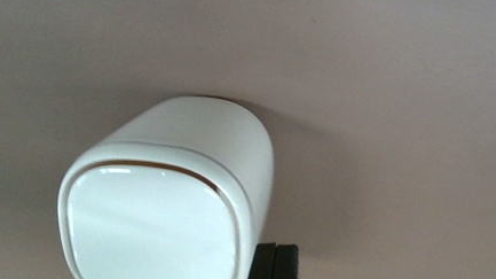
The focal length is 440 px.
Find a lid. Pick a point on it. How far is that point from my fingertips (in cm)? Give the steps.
Where the fingertips would meet: pixel (281, 258), depth: about 15.5 cm
Lid: pixel (151, 238), depth: about 27.8 cm
Forward = object depth - fingertip depth = 27.8 - 15.5 = 12.3 cm
Right of the fingertips: about -9.0 cm
Down from the fingertips: about 3.0 cm
Total distance = sqrt(forward^2 + right^2 + down^2) = sqrt(12.3^2 + (-9.0)^2 + 3.0^2) = 15.5 cm
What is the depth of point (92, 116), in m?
0.407
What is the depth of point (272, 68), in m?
0.378
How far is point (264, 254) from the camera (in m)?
0.143
